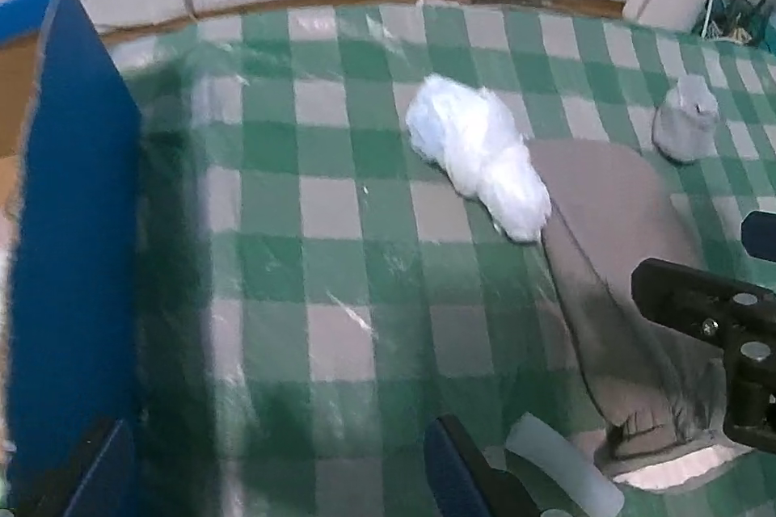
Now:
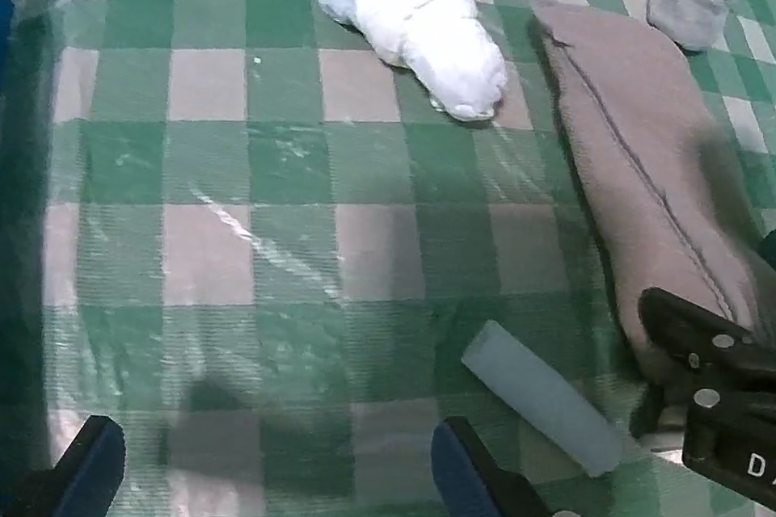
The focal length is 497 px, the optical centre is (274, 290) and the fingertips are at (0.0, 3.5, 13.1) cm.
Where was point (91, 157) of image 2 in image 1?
[246, 263]
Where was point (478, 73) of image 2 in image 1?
[531, 207]
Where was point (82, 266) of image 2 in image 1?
[247, 349]
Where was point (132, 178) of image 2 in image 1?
[281, 282]
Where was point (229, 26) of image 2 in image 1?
[341, 158]
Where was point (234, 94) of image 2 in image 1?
[351, 217]
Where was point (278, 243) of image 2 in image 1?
[391, 335]
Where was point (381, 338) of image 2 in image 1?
[463, 404]
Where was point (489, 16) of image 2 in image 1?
[536, 158]
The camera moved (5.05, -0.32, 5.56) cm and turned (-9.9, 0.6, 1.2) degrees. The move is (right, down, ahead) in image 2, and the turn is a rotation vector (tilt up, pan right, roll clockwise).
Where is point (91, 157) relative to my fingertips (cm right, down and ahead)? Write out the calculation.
Match in image 1: (246, 263)
Lens distortion: too large to triangulate
Depth ≈ 16.8 cm
Right of the camera ≈ -6.7 cm
Down from the camera ≈ -4.8 cm
From the fingertips = (right, down, depth) - fingertips = (-6.7, -4.8, 16.8) - (0.0, 3.5, 13.1) = (-6.7, -8.3, 3.7) cm
Would closing now pinch that exact spot? no
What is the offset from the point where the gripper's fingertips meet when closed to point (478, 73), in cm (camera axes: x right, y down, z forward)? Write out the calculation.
Match in image 1: (531, 207)
Lens distortion: too large to triangulate
Depth ≈ 15.2 cm
Right of the camera ≈ 7.1 cm
Down from the camera ≈ -7.6 cm
From the fingertips = (right, down, depth) - fingertips = (7.1, -7.6, 15.2) - (0.0, 3.5, 13.1) = (7.1, -11.1, 2.1) cm
Would closing now pinch that exact spot? no
